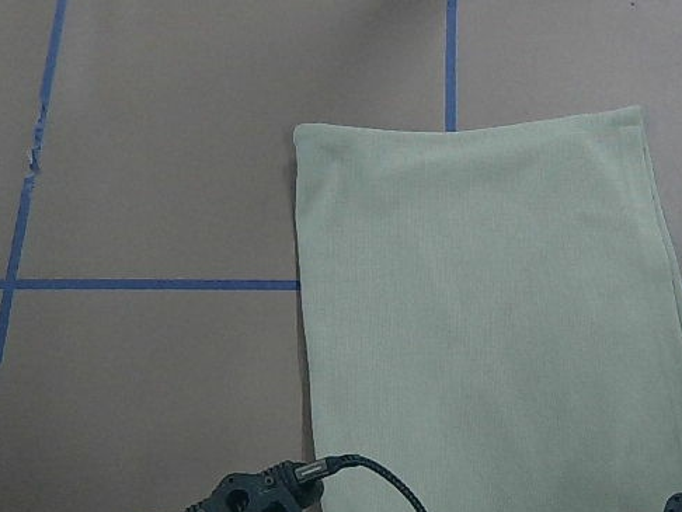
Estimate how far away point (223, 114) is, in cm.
96.9
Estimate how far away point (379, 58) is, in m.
0.986
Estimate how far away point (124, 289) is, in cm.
89.3
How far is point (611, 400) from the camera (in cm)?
85.3
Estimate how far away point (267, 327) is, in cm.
88.9
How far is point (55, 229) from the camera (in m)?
0.918
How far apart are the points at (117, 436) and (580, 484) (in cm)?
40.1
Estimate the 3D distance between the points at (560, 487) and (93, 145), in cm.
55.5
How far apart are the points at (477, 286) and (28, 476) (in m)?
0.419
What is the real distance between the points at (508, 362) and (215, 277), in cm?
28.1
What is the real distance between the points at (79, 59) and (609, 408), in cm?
63.2
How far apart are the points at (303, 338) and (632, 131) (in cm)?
37.6
